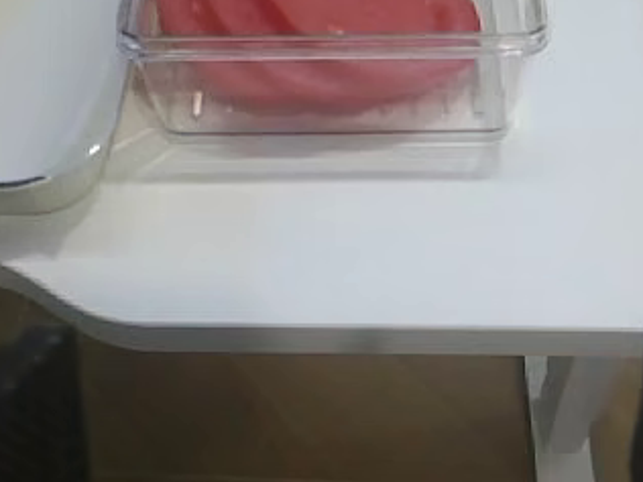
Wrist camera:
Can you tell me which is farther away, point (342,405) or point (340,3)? point (342,405)
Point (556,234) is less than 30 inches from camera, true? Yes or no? Yes
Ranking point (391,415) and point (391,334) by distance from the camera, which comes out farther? point (391,415)
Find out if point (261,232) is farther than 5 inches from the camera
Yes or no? Yes
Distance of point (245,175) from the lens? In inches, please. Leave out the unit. 13.2
